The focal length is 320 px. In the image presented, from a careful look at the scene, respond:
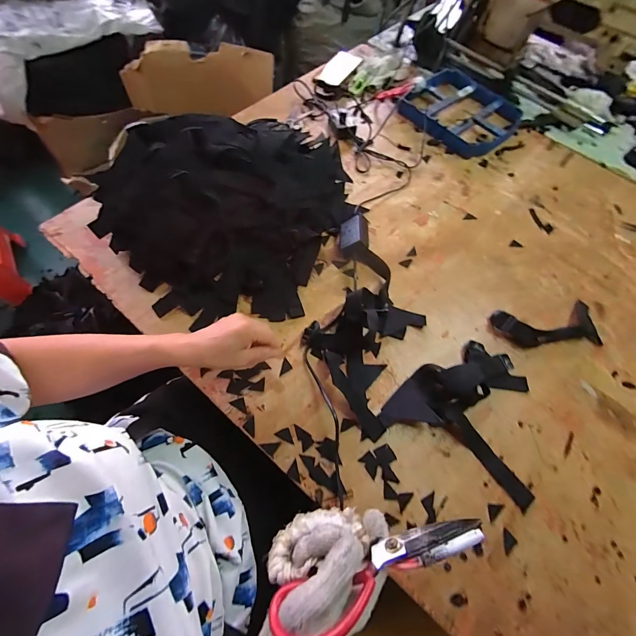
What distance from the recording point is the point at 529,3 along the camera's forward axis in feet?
2.683

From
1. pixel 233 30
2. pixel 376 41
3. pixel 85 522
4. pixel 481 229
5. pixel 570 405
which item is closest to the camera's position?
pixel 85 522

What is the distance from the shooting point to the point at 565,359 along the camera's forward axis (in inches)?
20.56

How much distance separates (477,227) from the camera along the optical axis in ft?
2.097

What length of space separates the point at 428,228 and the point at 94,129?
145.8 cm

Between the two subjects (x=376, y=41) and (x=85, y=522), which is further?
(x=376, y=41)

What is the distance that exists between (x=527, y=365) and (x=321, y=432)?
0.349 meters

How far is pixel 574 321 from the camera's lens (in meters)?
0.555

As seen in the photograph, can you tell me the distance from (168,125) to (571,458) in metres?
0.772

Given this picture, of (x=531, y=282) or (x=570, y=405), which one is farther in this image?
(x=531, y=282)

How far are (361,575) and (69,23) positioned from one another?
1.750 m

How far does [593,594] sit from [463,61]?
110.3 centimetres

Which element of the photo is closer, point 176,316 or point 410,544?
point 410,544

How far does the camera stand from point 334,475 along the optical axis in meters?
0.429

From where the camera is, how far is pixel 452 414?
452mm

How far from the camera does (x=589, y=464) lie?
0.453 meters

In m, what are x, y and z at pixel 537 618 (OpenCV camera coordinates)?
(0.258, 0.351, 0.373)

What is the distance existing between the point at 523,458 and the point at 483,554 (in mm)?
139

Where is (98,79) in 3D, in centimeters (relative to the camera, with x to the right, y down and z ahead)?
(-82.4, -89.4, 119.1)

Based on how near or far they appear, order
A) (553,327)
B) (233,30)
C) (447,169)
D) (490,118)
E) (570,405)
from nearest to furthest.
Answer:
(570,405)
(553,327)
(447,169)
(490,118)
(233,30)

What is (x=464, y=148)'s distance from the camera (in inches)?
28.70

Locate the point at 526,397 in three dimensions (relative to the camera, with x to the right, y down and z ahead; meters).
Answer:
(0.322, 0.122, 0.490)

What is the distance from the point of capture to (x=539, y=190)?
2.271ft
